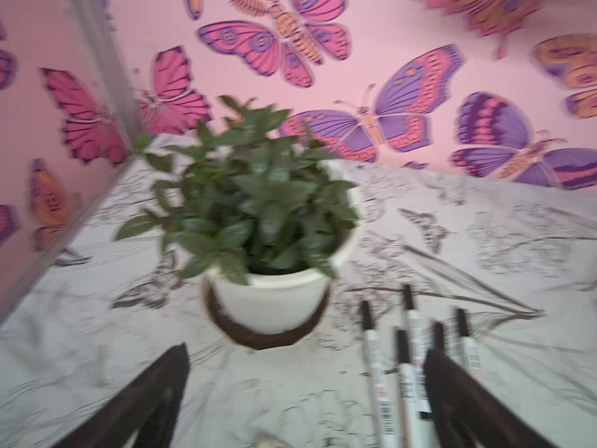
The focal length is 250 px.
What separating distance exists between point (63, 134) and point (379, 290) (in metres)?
0.52

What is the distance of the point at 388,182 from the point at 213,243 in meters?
0.41

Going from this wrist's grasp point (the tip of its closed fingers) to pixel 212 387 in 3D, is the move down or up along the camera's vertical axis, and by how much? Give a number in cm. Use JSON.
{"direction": "down", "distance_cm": 10.3}

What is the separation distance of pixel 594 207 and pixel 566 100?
0.23 m

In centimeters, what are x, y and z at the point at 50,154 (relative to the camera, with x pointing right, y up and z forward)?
(-37.1, 9.7, 38.4)

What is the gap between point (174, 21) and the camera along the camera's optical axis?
405mm

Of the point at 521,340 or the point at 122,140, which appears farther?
the point at 122,140

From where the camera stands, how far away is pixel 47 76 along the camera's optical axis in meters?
0.36

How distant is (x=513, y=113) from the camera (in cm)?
44.0

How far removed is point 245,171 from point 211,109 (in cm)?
40.0

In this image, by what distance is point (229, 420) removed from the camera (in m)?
0.24

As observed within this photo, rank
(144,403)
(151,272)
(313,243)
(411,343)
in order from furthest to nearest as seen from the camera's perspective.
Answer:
(151,272) → (411,343) → (313,243) → (144,403)

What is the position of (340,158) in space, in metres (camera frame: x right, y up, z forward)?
(0.088, 0.128, 0.523)

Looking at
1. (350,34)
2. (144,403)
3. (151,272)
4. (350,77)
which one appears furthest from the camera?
(350,77)

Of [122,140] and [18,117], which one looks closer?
[18,117]

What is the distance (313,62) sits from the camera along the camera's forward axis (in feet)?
1.39

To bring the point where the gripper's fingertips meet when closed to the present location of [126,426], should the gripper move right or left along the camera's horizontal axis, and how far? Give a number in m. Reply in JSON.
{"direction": "left", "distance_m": 0.043}

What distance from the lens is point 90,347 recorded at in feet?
0.89

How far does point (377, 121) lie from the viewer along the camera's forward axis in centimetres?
47.6

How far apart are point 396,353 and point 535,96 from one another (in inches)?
18.58

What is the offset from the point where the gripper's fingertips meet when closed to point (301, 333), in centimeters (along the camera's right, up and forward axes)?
(0.2, -6.7, 19.3)

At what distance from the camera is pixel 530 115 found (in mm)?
439

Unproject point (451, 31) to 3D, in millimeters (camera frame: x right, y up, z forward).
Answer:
(234, 275, 373)

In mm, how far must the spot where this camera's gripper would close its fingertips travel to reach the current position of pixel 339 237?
125

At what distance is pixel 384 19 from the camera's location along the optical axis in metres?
0.37

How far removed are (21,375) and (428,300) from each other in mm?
450

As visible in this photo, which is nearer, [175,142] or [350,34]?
[350,34]
